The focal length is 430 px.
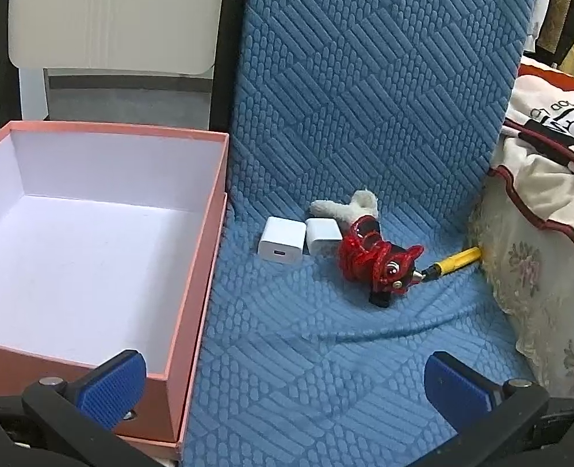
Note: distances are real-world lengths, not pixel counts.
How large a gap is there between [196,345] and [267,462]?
118mm

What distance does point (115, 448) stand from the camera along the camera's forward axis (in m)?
0.07

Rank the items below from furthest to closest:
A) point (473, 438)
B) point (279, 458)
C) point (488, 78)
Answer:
1. point (488, 78)
2. point (279, 458)
3. point (473, 438)

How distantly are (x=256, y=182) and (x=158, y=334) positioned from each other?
240mm

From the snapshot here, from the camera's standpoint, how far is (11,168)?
1.647ft

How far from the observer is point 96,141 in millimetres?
500

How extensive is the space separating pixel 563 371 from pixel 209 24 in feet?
1.78

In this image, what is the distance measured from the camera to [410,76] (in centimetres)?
49.5

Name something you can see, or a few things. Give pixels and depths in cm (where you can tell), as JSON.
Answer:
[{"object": "small grey plush", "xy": [348, 207]}, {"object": "blue quilted seat cover", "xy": [316, 365], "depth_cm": 40.0}, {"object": "yellow-handled screwdriver", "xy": [451, 262], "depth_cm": 53.9}, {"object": "pink box", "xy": [184, 354]}]

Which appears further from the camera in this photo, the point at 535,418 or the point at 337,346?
the point at 337,346

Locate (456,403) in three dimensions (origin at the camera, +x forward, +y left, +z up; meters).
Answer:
(0.110, -0.049, -0.048)

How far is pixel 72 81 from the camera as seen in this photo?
5.978 feet

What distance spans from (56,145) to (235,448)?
42.8 cm

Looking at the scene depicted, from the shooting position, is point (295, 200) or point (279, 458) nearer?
point (279, 458)

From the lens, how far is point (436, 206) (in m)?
0.59

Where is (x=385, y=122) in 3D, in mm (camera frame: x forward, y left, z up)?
(527, -125, 142)

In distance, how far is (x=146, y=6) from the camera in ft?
1.44

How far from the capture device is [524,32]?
44.7 centimetres
